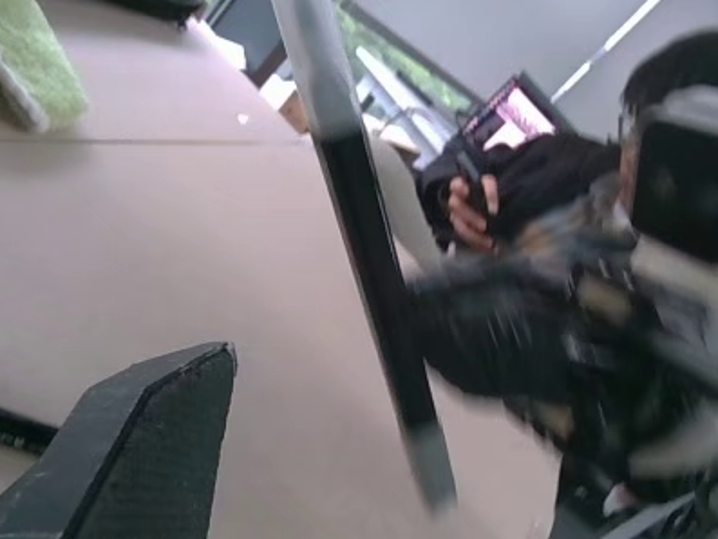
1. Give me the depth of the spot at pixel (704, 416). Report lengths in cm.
21.3 centimeters.
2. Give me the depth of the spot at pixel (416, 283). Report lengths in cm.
20.6 centimeters.
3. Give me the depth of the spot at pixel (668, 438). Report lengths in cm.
21.6 centimeters.
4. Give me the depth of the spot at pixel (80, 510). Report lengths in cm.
6.1 centimeters.
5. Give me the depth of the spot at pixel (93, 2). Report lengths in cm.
58.9 centimeters.
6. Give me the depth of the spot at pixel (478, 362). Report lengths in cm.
20.6 centimeters.
